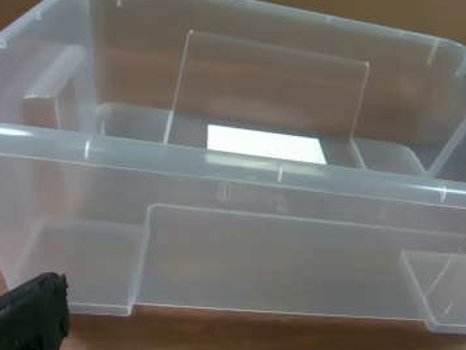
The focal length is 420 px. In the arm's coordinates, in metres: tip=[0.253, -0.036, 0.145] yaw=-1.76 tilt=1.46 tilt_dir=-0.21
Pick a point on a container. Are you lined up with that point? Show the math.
Container: at (293, 208)
Spot straight below the gripper: below the picture
Error right in the picture ≈ 0.022 m
Error up in the picture ≈ 0.095 m
Picture right, in the arm's axes = (cos(yaw), sin(yaw)) = (cos(-1.76), sin(-1.76)) = (-0.188, -0.982)
Picture up, in the arm's axes = (-sin(yaw), cos(yaw)) = (0.982, -0.188)
Move = error right × picture right + error up × picture up = 0.022 × (-0.188, -0.982) + 0.095 × (0.982, -0.188) = (0.089, -0.039) m
Goal = tip + move = (0.253, -0.036) + (0.089, -0.039) = (0.342, -0.075) m
Distance to move = √(0.089² + (-0.039)²) = 0.097 m
Lined up (within 0.02 m)? 0.097 ≥ 0.02, so no
